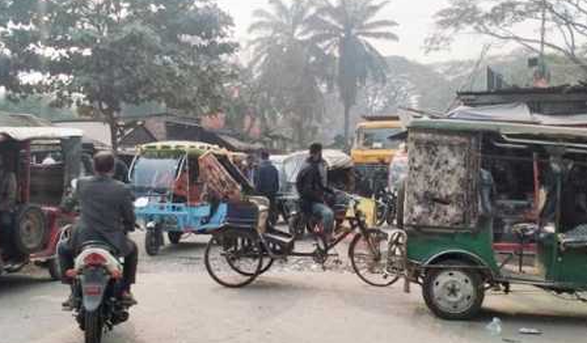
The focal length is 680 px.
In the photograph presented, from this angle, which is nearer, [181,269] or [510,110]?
[181,269]

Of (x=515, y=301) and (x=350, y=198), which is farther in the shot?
(x=350, y=198)

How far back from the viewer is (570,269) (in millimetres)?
7004

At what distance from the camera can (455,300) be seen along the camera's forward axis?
6959 millimetres

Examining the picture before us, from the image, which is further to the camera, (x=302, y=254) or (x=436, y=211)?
(x=302, y=254)

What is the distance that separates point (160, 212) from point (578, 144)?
7.18m

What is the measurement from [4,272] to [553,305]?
6687mm

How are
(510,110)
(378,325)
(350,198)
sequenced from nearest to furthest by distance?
(378,325), (350,198), (510,110)

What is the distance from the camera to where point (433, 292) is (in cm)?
702

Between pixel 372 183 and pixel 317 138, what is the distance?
104 feet

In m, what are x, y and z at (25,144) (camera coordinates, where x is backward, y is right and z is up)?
(-8.41, -3.36, 0.34)

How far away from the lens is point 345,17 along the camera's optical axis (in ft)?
139

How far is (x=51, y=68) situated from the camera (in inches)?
765

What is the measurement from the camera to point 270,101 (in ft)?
139

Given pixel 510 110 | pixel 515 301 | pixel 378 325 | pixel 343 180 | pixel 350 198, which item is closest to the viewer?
pixel 378 325

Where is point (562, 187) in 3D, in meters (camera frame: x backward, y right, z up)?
(-7.64, 3.02, -0.18)

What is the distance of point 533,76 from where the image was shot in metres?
21.2

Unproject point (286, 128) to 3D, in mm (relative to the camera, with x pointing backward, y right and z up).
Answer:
(-48062, -519, 3036)

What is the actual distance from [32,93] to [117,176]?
767 centimetres

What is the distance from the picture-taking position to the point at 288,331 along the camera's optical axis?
632 cm

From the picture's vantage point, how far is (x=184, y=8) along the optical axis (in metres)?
20.4

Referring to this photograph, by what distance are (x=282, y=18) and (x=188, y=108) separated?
23375 millimetres

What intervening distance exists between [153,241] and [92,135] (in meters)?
18.0
